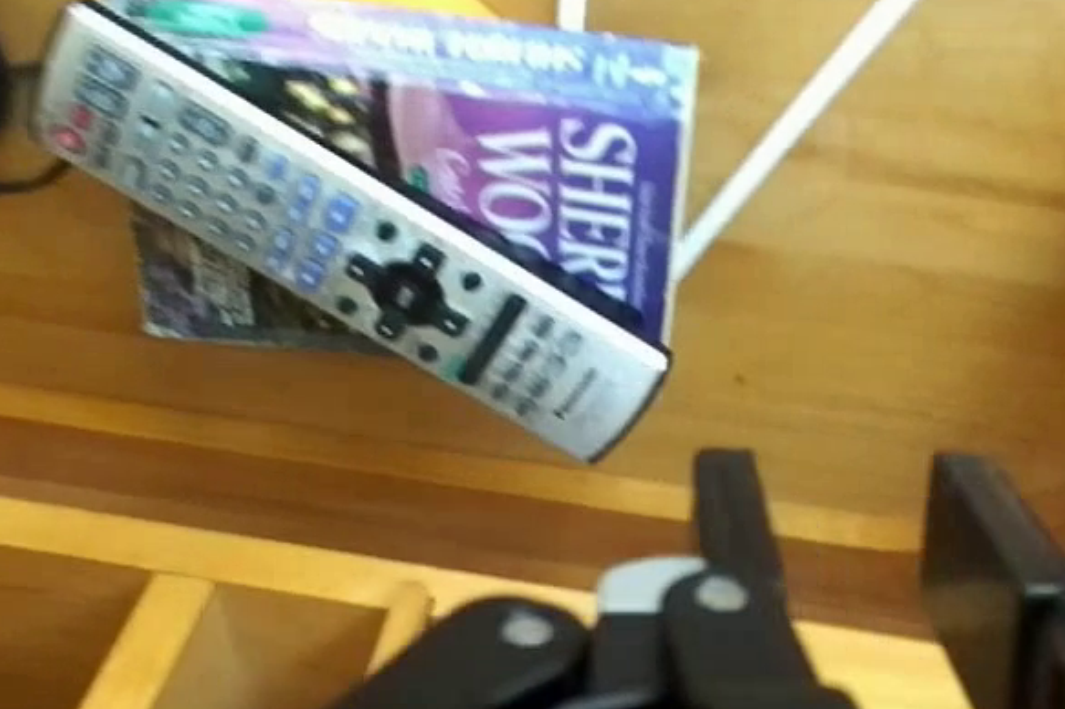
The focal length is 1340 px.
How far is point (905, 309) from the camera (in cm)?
48.6
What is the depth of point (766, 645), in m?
0.118
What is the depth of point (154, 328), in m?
0.438
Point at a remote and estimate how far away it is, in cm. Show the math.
Pixel: (464, 302)
Edge pixels: (46, 60), (645, 407)
Span in the image = √((645 − 46)² + (407 − 60)²) = 692 px
True span ≈ 19.3 cm
Depth = focal length × true span ÷ span in the image = 1340 × 19.3 ÷ 692 = 37.4 cm
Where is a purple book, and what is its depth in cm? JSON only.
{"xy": [521, 119], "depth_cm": 37.0}
